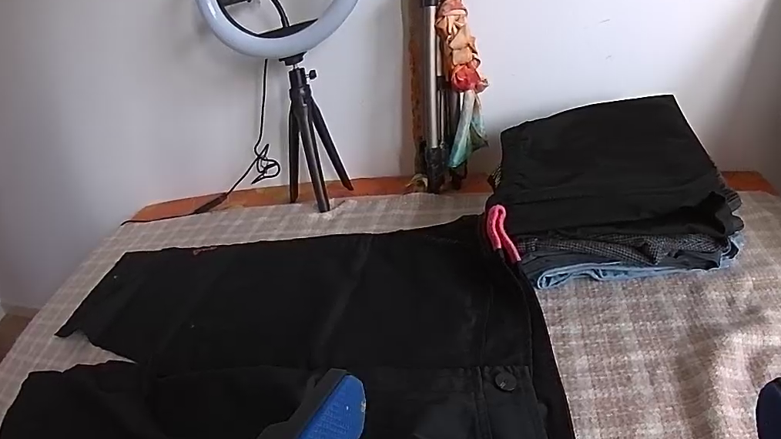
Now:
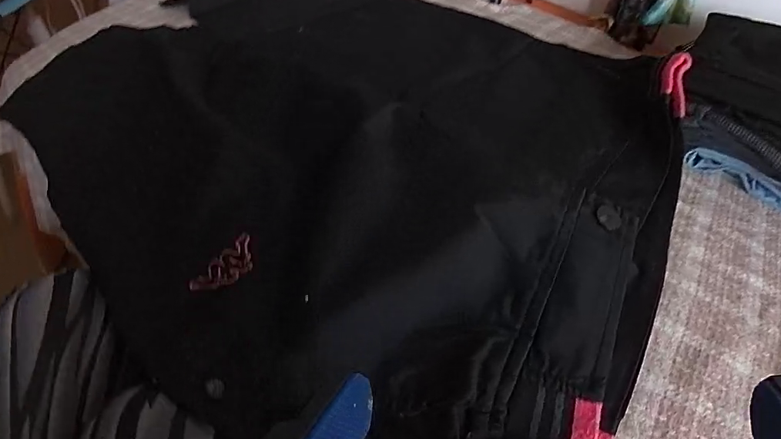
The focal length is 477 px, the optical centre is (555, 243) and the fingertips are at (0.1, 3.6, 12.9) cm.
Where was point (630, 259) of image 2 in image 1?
[536, 403]
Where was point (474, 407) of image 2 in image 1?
out of view
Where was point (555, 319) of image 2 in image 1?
out of view
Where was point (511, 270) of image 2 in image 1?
out of view
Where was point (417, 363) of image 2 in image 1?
out of view
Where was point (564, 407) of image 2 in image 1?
out of view
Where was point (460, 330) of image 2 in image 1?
out of view
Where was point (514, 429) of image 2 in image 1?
out of view
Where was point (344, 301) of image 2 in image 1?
out of view
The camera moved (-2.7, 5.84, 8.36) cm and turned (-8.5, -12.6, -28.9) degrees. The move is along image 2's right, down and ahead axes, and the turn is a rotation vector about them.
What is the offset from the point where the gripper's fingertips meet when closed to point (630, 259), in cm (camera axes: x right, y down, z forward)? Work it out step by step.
Match in image 1: (536, 403)
Lens distortion: too large to triangulate
Estimated depth ≈ 27.5 cm
Right of the camera = (x - centre x) · depth / focal length = (630 - 555) · 27.5 / 477 = 4.3 cm
Down from the camera = (y - centre y) · depth / focal length = (259 - 243) · 27.5 / 477 = 0.9 cm
Offset = (right, down, depth) - fingertips = (4.3, 0.9, 27.5) - (0.1, 3.6, 12.9) = (4.2, -2.7, 14.6) cm
Would the fingertips close on that exact spot? no
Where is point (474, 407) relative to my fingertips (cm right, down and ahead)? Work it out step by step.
Match in image 1: out of view, so can't triangulate
Estimated depth ≈ 18.1 cm
Right of the camera ≈ -3.2 cm
Down from the camera ≈ 6.6 cm
Offset = (right, down, depth) - fingertips = (-3.2, 6.6, 18.1) - (0.1, 3.6, 12.9) = (-3.3, 3.0, 5.2) cm
Would the fingertips close on that exact spot? no
